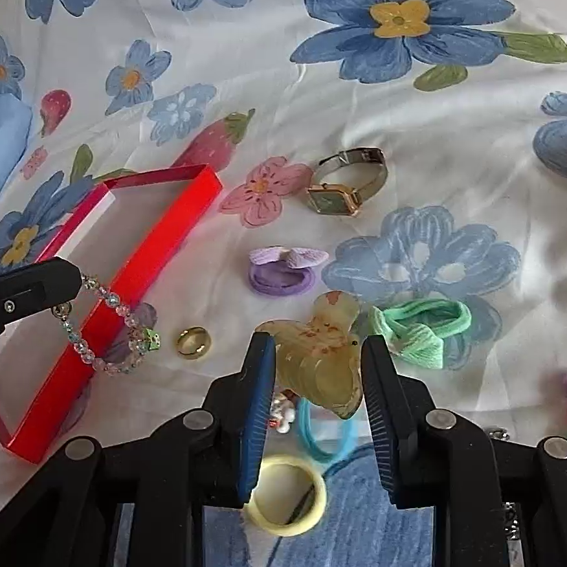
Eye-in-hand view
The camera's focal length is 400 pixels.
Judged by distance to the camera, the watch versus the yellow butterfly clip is farther.
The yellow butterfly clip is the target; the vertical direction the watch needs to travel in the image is down.
